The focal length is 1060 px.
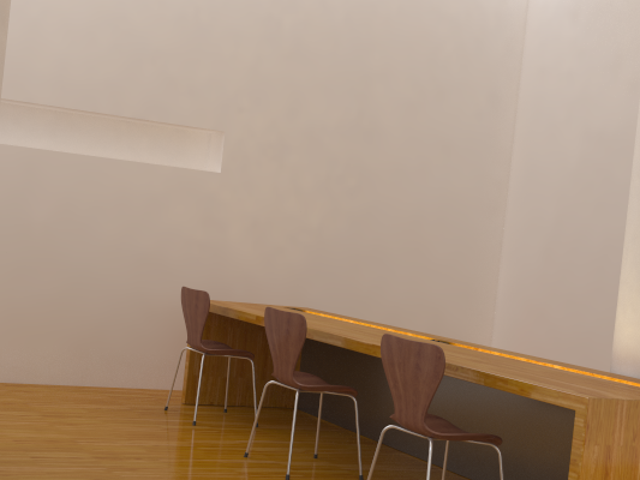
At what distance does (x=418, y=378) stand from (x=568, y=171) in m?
3.87

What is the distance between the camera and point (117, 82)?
6.31 metres

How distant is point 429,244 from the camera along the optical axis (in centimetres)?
745

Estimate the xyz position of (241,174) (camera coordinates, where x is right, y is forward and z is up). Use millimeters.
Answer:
(-496, 6735, 415)

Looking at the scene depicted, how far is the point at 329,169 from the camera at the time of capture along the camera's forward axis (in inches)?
277

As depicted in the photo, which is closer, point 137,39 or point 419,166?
point 137,39

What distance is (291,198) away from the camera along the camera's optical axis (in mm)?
6914

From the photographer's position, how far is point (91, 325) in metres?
6.30

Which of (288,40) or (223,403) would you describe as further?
(288,40)

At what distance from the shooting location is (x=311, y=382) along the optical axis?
15.8 feet

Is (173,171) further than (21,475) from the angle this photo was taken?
Yes

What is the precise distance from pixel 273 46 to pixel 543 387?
3.85m

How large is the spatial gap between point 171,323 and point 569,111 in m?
3.01

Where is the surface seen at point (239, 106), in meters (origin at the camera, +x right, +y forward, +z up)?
(-0.51, 6.71, 0.84)

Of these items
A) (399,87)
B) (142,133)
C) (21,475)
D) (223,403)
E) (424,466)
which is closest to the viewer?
(21,475)

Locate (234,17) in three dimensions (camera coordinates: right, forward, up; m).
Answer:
(-0.54, 6.67, 1.40)

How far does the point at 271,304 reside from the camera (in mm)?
6878

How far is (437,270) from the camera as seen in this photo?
7.49 meters

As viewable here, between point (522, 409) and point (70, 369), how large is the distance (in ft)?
9.29

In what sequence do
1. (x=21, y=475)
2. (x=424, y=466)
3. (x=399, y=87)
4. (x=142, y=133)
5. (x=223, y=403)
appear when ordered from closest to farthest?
1. (x=21, y=475)
2. (x=424, y=466)
3. (x=223, y=403)
4. (x=142, y=133)
5. (x=399, y=87)

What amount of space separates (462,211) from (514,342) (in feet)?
3.19

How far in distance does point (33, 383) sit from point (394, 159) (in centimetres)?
283

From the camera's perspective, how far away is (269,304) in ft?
22.5
